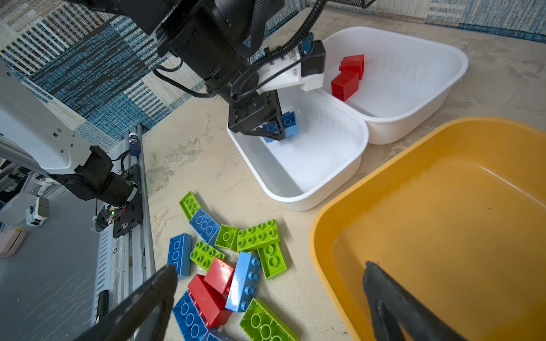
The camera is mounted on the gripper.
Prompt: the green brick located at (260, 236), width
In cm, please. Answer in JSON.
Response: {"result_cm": 3.2}

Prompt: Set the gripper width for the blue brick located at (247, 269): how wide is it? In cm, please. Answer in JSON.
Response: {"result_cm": 3.1}

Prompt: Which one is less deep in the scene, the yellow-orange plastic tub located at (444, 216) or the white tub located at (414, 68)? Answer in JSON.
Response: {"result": "yellow-orange plastic tub"}

